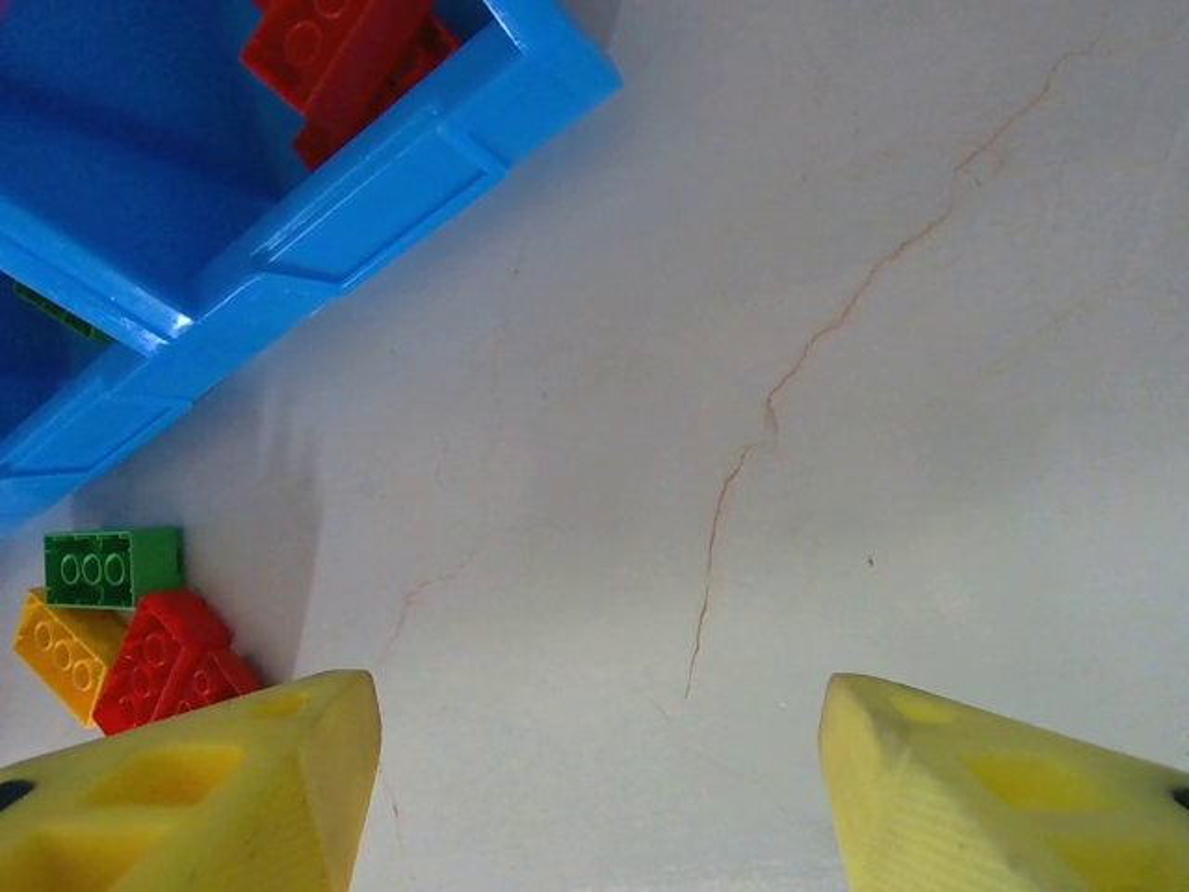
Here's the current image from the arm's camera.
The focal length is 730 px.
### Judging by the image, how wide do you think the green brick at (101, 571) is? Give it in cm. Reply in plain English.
The physical width of the green brick at (101, 571) comes out to 3.2 cm.

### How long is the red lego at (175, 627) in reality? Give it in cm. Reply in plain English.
The longest side of the red lego at (175, 627) is approximately 6.8 cm.

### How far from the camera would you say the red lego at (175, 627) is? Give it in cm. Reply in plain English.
The camera depth at the red lego at (175, 627) is 27.8 cm.

